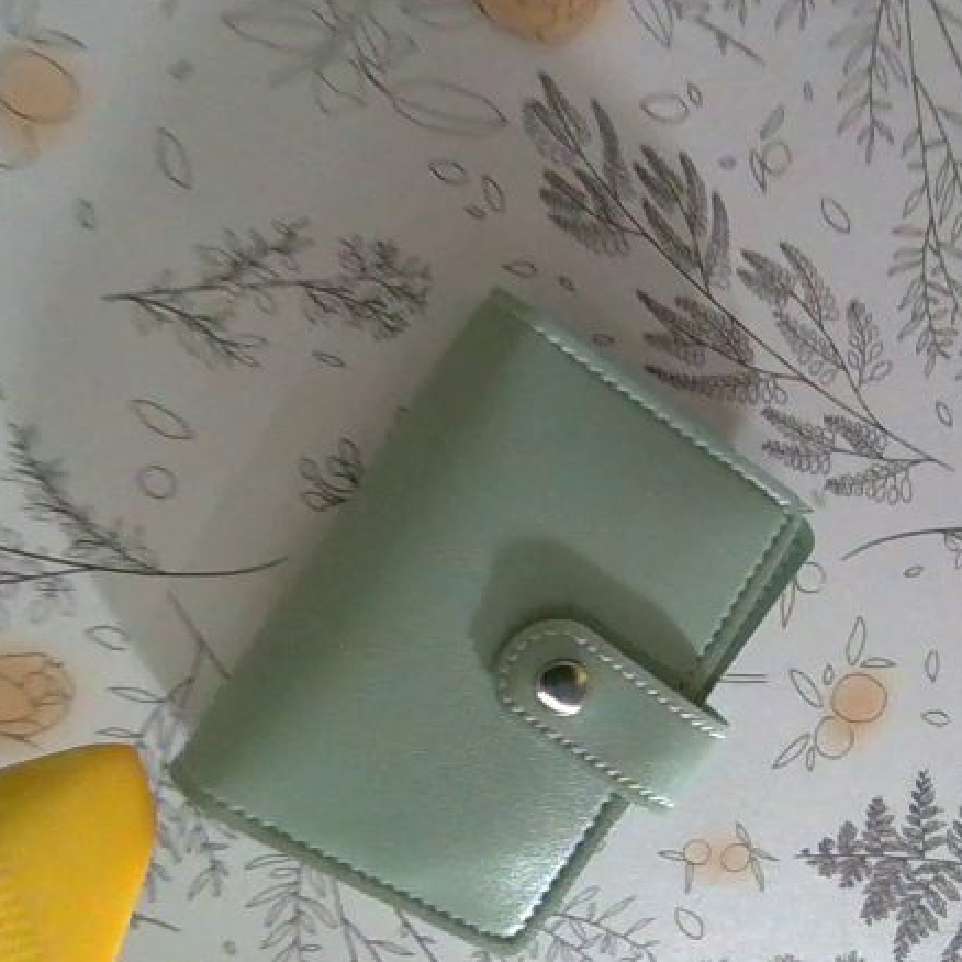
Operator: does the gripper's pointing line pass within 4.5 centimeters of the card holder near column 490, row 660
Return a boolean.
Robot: True
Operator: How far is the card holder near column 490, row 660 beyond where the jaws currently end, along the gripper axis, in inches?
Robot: Only counting the approach direction, the card holder near column 490, row 660 is forward of the fingertip plane by 2.0 inches.
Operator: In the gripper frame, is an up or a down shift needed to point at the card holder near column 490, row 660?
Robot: For pointing at the card holder near column 490, row 660, the required vertical shift in gripper coordinates is down.
